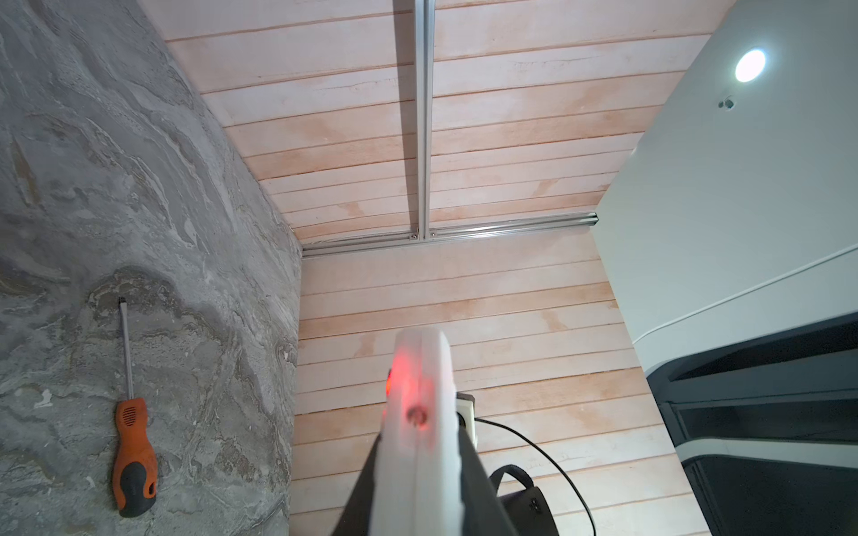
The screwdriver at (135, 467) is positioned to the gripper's left.
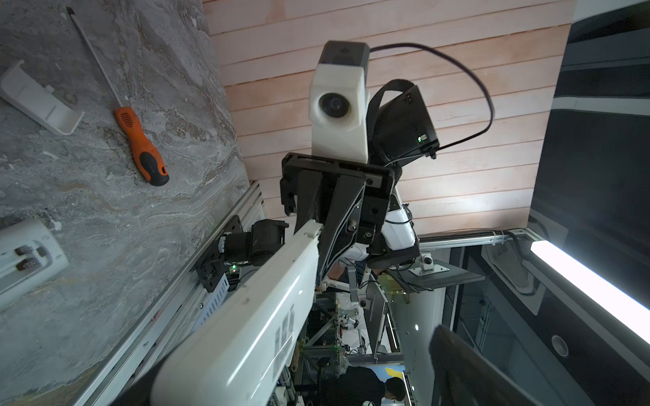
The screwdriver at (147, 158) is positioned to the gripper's left.
